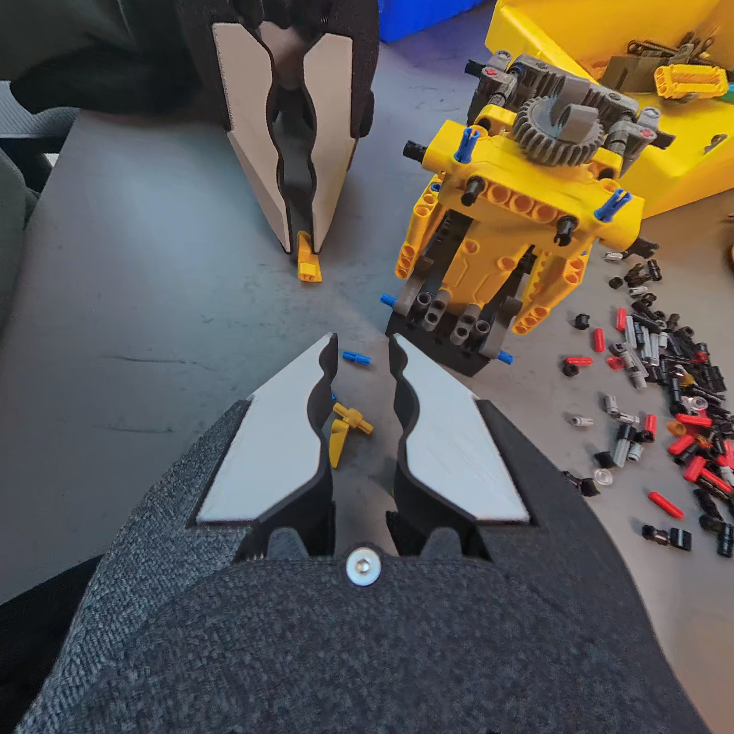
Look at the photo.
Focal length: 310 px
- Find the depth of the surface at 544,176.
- 102 millimeters
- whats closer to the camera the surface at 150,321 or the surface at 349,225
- the surface at 150,321
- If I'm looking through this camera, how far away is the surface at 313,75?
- 156 millimeters
